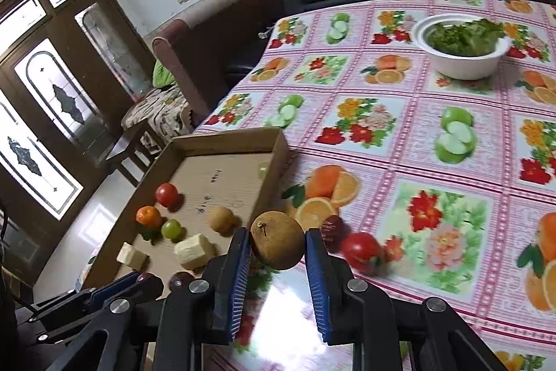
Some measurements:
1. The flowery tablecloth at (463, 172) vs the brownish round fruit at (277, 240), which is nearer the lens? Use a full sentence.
In this photo, of the flowery tablecloth at (463, 172) and the brownish round fruit at (277, 240), the one closer to the camera is the brownish round fruit.
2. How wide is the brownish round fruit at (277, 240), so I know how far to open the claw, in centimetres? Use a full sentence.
The true width of the brownish round fruit at (277, 240) is 2.8 centimetres.
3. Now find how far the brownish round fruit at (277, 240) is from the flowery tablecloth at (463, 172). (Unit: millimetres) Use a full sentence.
The 3D distance between the flowery tablecloth at (463, 172) and the brownish round fruit at (277, 240) comes to 205 millimetres.
